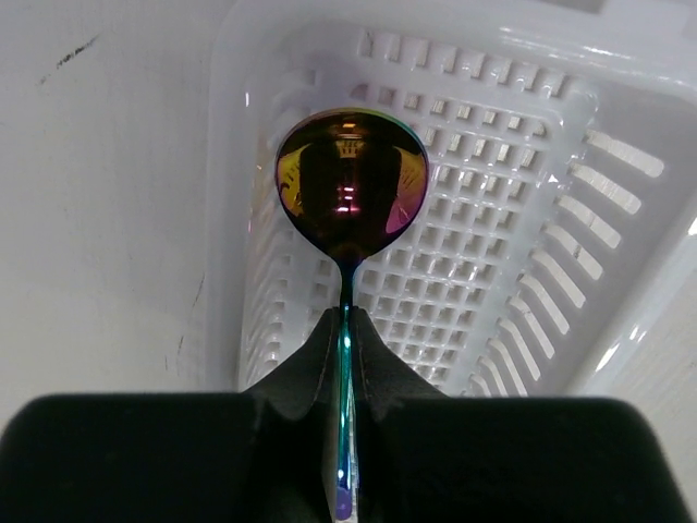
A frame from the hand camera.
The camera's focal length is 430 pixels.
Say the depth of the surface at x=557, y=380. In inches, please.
Roughly 4.9 inches.
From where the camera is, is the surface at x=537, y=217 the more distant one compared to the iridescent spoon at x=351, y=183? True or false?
True.
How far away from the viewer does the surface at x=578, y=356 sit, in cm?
Roughly 11.7 centimetres.
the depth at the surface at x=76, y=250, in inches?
Roughly 5.8 inches.
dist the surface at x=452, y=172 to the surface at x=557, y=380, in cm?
Roughly 6.8 centimetres.
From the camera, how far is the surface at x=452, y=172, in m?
Roughly 0.125 metres.
